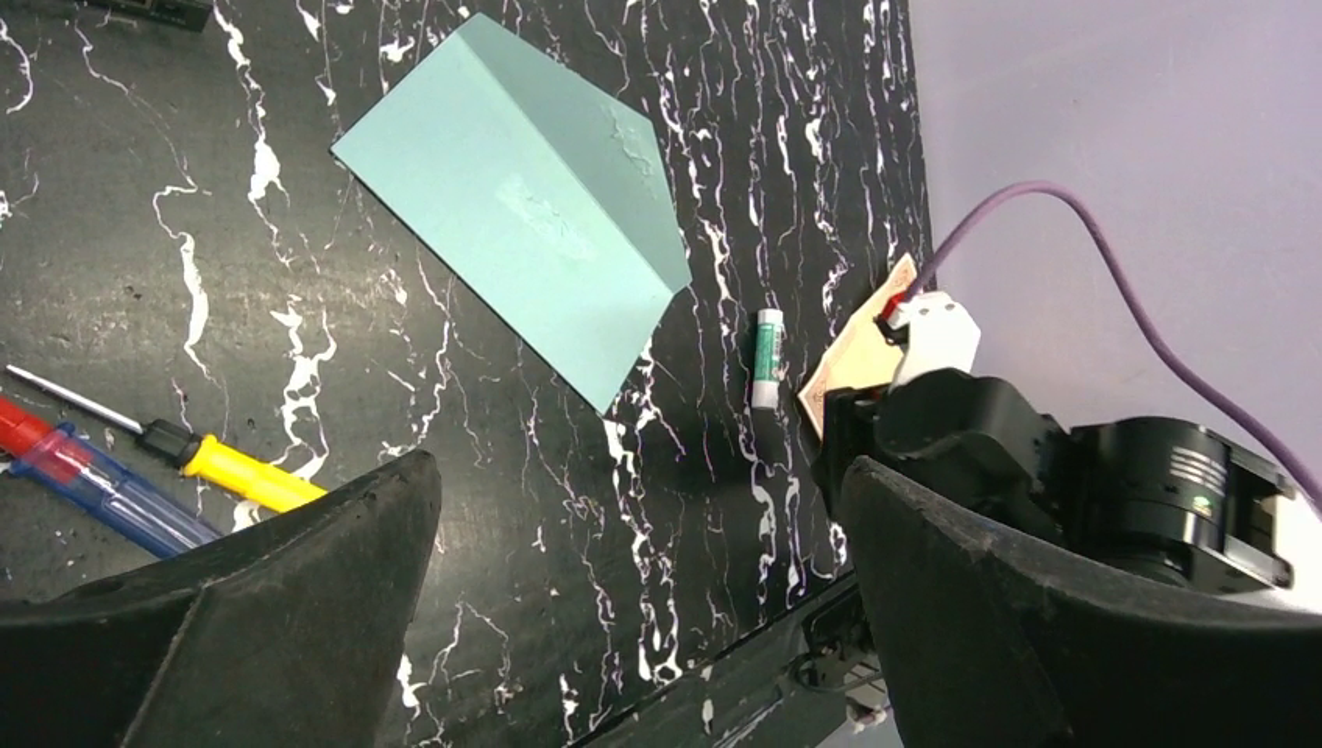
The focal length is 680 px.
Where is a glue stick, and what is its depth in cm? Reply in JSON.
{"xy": [769, 318], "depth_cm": 55.2}
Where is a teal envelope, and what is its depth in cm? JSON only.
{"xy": [507, 159], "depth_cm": 40.1}
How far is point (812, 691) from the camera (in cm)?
59.6
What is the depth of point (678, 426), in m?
0.49
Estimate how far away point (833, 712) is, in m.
0.62
